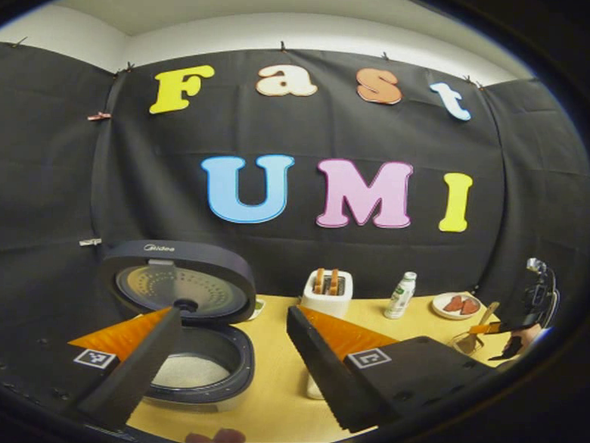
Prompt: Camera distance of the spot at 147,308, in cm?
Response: 32.6 cm

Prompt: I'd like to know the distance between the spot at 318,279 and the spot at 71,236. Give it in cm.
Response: 102.8 cm

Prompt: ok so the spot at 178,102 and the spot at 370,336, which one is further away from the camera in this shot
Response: The spot at 178,102

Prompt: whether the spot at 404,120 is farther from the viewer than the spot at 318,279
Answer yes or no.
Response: Yes

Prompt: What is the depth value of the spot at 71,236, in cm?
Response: 70.9 cm

